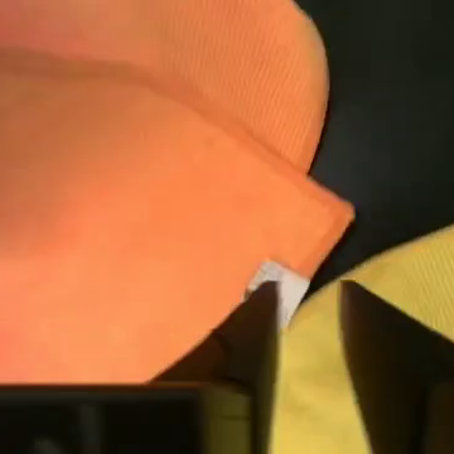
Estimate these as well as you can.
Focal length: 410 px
> In which direction and by how much should the end effector translate sideways to align with the white tag (meters)?
0.002 m left.
> How far in the gripper's pointing direction does the white tag lie beyond the fingertips (meters)?
0.050 m.
